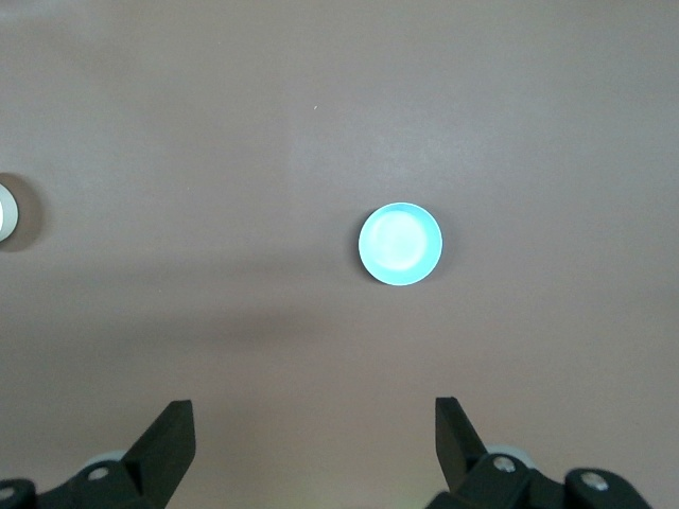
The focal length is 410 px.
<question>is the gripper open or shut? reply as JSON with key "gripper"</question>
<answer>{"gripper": "open"}</answer>
<question>Depth estimate for point (644,108), please. Reply in plain English.</question>
<answer>Maybe 60.3 centimeters.</answer>
<question>So how far away from us is point (455,379) in this picture? Reply in plain English.</question>
<answer>It's about 66.6 centimeters away.</answer>
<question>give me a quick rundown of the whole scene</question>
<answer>A plain greyish-beige surface with a round, bright light-blue dish-like object right of centre. A pale rounded object is cut off at the left edge. Two black gripper fingers reach in from the bottom.</answer>
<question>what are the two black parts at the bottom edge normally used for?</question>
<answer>They're gripper fingers, used for grasping and holding objects.</answer>
<question>How far is the blue bowl seen at (400,244) from me, looking through this camera? Reply in plain English.</question>
<answer>It's about 62.8 centimeters away.</answer>
<question>What is the Euclidean distance between the blue bowl seen at (400,244) and point (549,177)? Reply in plain English.</question>
<answer>It's about 24.7 centimeters.</answer>
